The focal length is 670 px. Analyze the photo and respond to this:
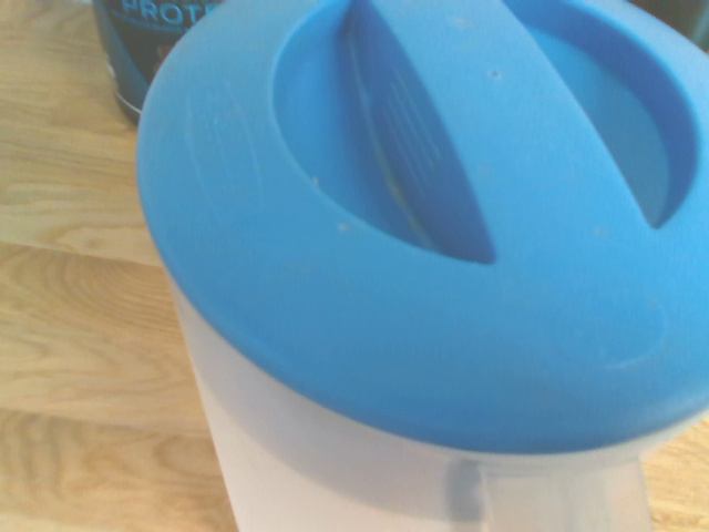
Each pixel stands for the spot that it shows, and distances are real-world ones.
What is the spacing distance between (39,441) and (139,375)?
0.06 meters

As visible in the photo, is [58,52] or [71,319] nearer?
[71,319]

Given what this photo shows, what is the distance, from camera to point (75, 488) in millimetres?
320

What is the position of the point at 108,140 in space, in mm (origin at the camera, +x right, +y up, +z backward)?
(-164, 79, -449)

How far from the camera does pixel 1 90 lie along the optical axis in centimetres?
46.4

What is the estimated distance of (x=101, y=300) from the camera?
1.244 feet

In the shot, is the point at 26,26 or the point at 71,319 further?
the point at 26,26

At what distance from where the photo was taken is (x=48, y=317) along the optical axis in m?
0.37

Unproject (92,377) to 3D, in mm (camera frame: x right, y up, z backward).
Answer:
(-137, -61, -353)

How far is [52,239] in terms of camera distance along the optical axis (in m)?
0.40

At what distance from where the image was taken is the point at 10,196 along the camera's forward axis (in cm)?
41.4

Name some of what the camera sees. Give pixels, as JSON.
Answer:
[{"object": "blue lid", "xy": [422, 212]}]

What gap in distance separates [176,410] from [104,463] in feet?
0.13

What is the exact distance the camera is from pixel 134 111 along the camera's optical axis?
17.18 inches

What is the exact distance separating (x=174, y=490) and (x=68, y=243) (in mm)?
164

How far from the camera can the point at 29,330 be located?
365mm
